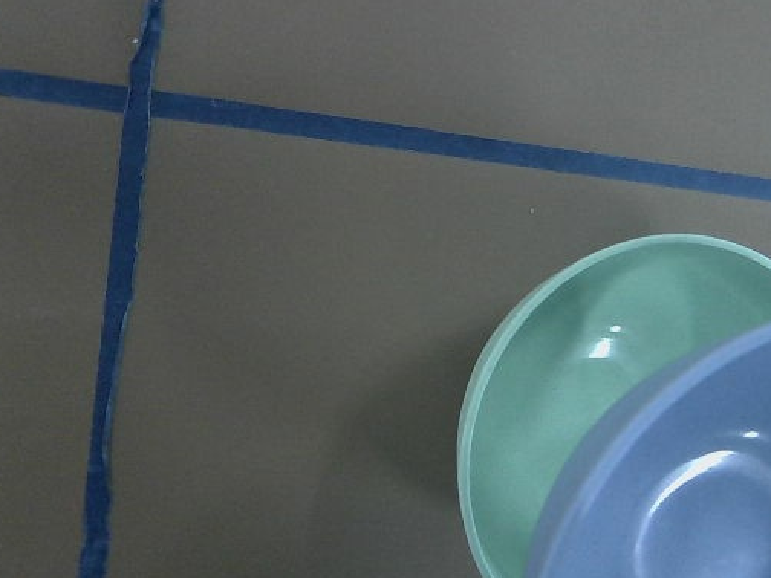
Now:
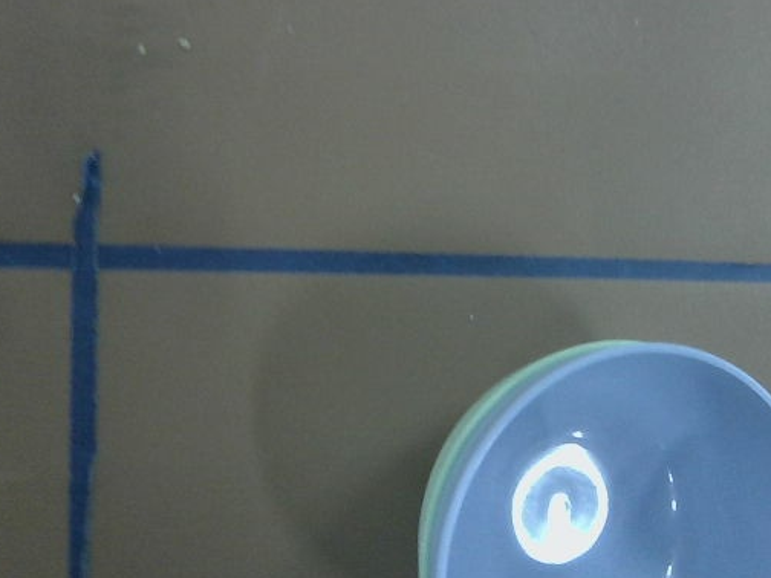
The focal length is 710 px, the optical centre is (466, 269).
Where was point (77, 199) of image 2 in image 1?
[135, 41]
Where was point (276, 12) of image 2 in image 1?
out of view
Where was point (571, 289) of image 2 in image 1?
[641, 195]
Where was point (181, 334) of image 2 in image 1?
[231, 193]
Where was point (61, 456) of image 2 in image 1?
[100, 304]
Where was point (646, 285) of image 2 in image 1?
[722, 200]
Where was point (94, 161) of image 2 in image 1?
[156, 3]
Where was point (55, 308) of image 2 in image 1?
[105, 151]
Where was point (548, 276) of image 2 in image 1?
[618, 177]
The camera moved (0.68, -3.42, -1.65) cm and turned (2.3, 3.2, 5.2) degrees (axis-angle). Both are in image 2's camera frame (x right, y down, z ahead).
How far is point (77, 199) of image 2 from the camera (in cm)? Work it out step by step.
Match in image 1: (135, 41)
Lens distortion: small
Corrected for the turn = (135, 41) rotated by (-2.3, -3.2, -5.2) degrees = (71, 99)
Parallax in y = 99 - 199 = -100 px
Pixels from centre = 99 - 269 = -170 px
Depth = (focal length · move down - pixels from centre · move ahead) / parallax = (710 · (-3.42) - (-170) · (-1.65)) / (-100) = (-2428.2 - 280.5) / (-100) = -2708.7 / (-100) = 27.1 cm
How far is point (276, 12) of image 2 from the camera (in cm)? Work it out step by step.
Match in image 1: out of view, so can't triangulate
Depth ≈ 29.1 cm
